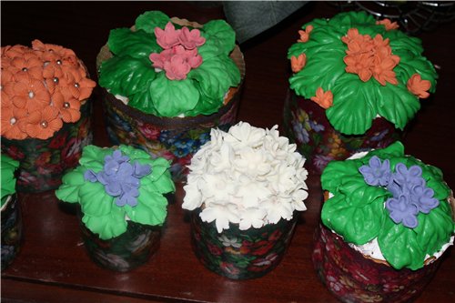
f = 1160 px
The cake with white flowers at (244, 198) from the floral patterned cake wrapper at (169, 128), distance (centimetres)?

10.2 cm

How much distance separates the camera from the cake with orange flowers at (352, 85) (centimetres)?

93.8 cm

Depth of the floral patterned cake wrapper at (169, 128) from the viewer (centimetres)?

94.0 cm

Compute the norm of the vector from pixel (334, 83) to the cake with orange flowers at (352, 85). (Unit: centimetres)

1.7 cm

